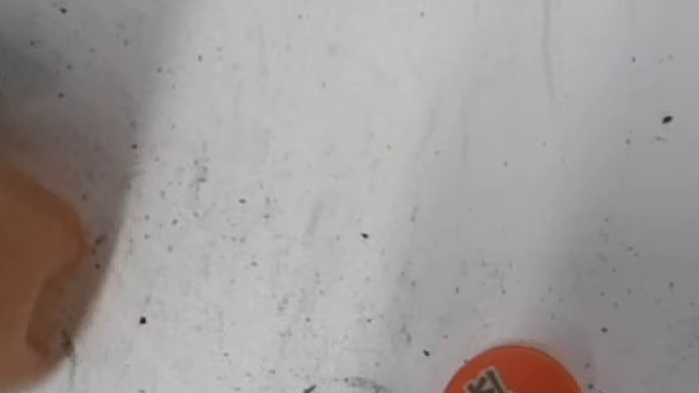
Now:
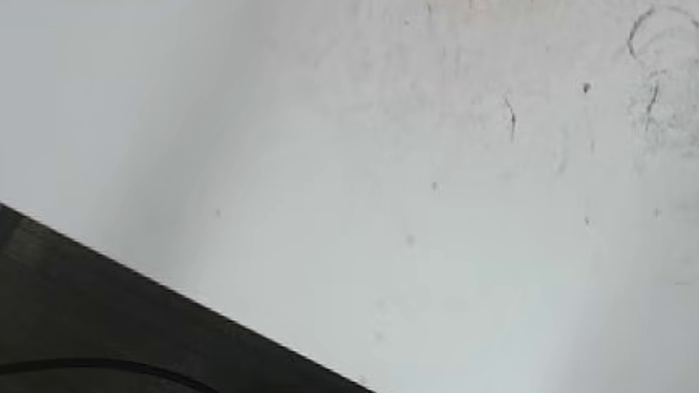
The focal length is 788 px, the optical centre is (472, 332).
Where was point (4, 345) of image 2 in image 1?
out of view
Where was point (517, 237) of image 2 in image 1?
out of view
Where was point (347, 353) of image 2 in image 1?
out of view
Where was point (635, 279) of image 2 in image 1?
out of view
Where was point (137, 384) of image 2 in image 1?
out of view
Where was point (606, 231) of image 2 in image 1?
out of view
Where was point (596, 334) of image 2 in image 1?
out of view
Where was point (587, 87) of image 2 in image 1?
out of view
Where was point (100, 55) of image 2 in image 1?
out of view
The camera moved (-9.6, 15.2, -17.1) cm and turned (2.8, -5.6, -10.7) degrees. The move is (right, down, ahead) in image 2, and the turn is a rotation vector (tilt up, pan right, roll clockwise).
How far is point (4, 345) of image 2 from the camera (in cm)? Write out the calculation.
In image 1: out of view, so can't triangulate
Depth by eye ~ 114.5 cm
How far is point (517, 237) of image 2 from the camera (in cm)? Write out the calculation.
In image 1: out of view, so can't triangulate
Depth by eye ~ 33.8 cm
